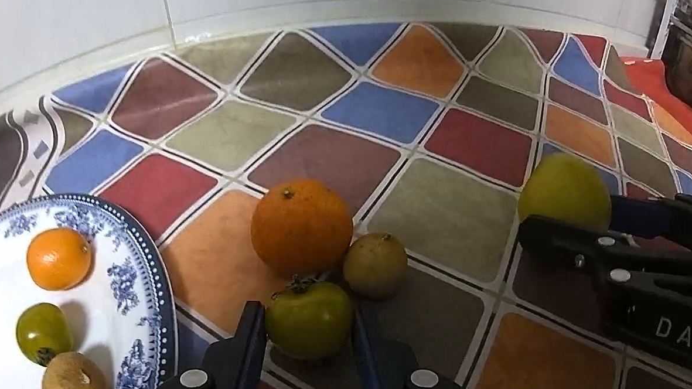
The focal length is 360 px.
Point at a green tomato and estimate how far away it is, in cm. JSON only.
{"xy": [308, 318], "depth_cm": 11.2}
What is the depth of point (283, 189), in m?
0.14
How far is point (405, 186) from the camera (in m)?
0.19
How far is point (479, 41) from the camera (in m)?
0.28
